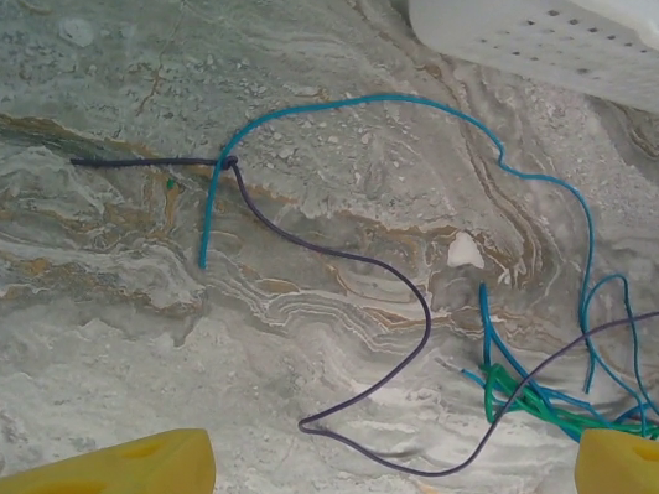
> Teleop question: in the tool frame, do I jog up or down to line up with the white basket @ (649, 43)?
It's up.
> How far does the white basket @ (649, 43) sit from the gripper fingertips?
The white basket is 15 cm away.
